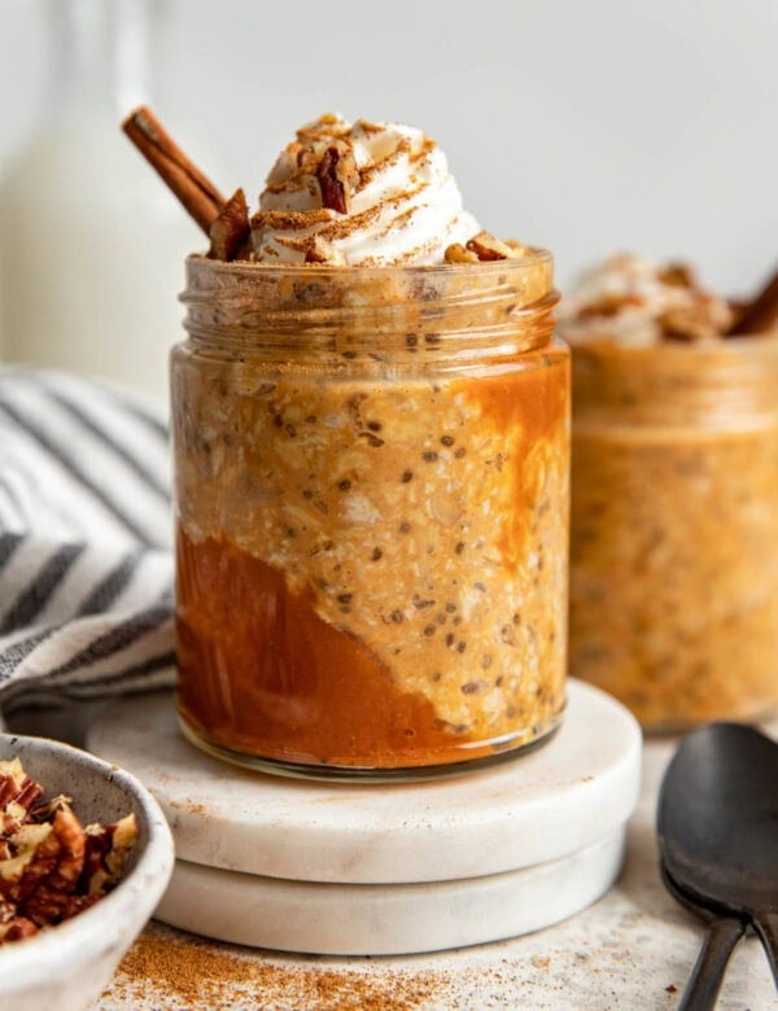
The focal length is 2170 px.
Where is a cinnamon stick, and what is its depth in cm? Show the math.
Location: (174, 167)
Edges: (131, 113), (215, 219)
Apparent span = sqrt((215 - 131)^2 + (219 - 113)^2) = 135 px
True span: about 2.7 cm
Depth = focal length * true span / apparent span = 2170 * 2.7 / 135 = 43.4 cm
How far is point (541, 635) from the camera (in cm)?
41.3
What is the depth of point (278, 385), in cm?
38.8
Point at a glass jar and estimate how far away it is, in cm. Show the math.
Location: (371, 516)
Edges: (367, 777), (371, 271)
Apparent span = sqrt((371 - 367)^2 + (777 - 271)^2) = 506 px
True span: about 9.2 cm
Depth = focal length * true span / apparent span = 2170 * 9.2 / 506 = 39.5 cm
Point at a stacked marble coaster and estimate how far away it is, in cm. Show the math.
Location: (388, 837)
Edges: (178, 841), (621, 834)
Apparent span = sqrt((621 - 178)^2 + (841 - 834)^2) = 443 px
True span: about 8.2 cm
Depth = focal length * true span / apparent span = 2170 * 8.2 / 443 = 40.2 cm
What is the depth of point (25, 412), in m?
0.516
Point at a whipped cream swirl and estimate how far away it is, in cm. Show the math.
Location: (366, 197)
Edges: (259, 200), (459, 195)
Apparent span = sqrt((459 - 259)^2 + (200 - 195)^2) = 200 px
True span: about 3.7 cm
Depth = focal length * true span / apparent span = 2170 * 3.7 / 200 = 40.1 cm
